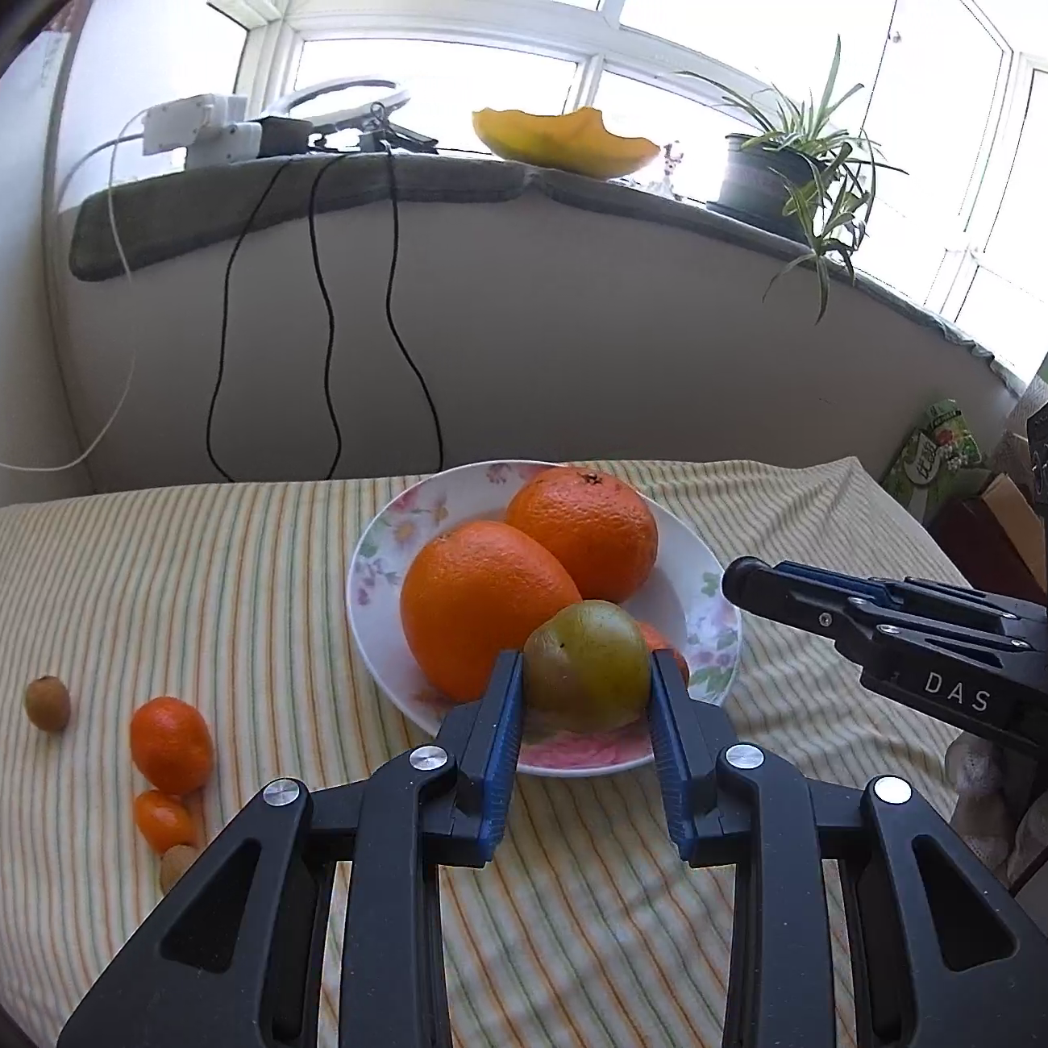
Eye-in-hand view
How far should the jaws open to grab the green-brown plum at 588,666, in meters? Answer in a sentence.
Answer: The physical width of the green-brown plum at 588,666 comes out to 0.028 meters.
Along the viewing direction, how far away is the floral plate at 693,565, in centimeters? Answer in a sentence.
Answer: From where the picture was taken, the floral plate at 693,565 is about 25.0 centimeters away.
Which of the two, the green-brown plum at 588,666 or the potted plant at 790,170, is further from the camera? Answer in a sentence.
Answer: When the green-brown plum at 588,666 and the potted plant at 790,170 are compared by camera distance, the farther is the potted plant.
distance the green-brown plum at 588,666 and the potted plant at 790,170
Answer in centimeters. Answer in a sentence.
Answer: The 3D distance between the green-brown plum at 588,666 and the potted plant at 790,170 comes to 52.9 centimeters.
